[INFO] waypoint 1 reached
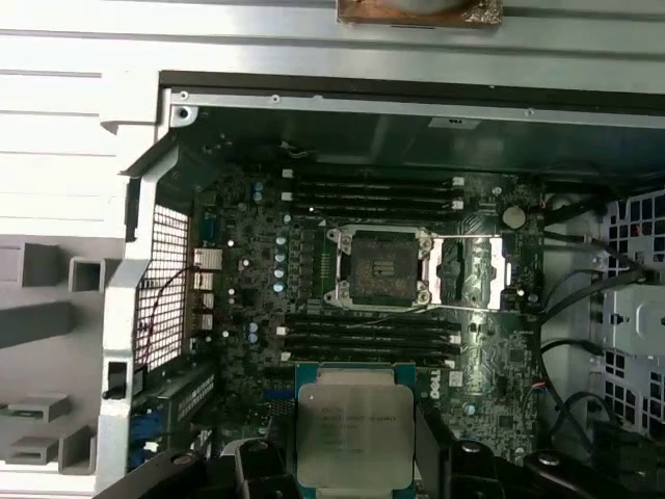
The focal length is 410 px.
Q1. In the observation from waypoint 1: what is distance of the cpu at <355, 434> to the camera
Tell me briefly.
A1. Approximately 150mm.

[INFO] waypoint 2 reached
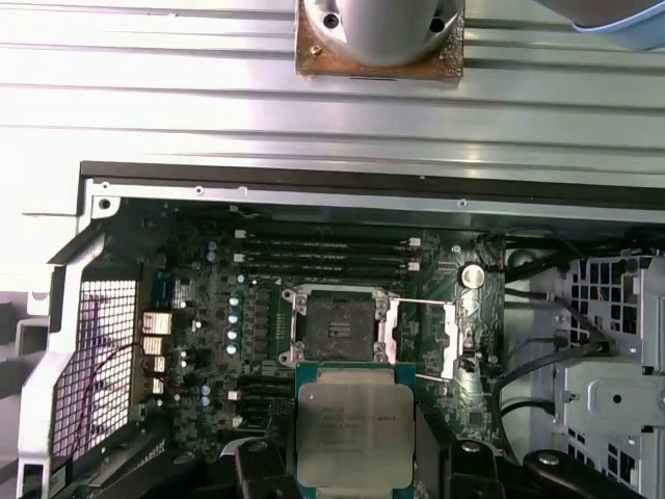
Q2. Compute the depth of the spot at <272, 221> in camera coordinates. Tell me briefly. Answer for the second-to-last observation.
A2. Somewhere near 368mm.

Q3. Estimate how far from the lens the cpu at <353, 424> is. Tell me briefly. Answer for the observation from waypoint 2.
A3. Approximately 150mm.

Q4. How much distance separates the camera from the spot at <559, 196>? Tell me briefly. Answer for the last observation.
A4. Roughly 215mm.

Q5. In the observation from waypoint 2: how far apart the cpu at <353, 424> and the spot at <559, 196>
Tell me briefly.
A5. About 159mm, straight-line.

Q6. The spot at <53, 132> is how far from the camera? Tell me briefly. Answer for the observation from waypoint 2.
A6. Depth: 391mm.

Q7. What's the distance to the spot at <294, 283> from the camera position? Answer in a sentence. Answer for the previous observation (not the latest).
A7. That's 366mm.

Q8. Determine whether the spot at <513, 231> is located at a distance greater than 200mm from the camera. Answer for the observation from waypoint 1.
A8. Yes

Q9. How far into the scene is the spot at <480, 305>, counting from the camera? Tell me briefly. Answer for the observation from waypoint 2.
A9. Roughly 361mm.

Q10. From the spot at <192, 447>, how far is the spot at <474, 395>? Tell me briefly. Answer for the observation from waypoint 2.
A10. Close to 248mm.

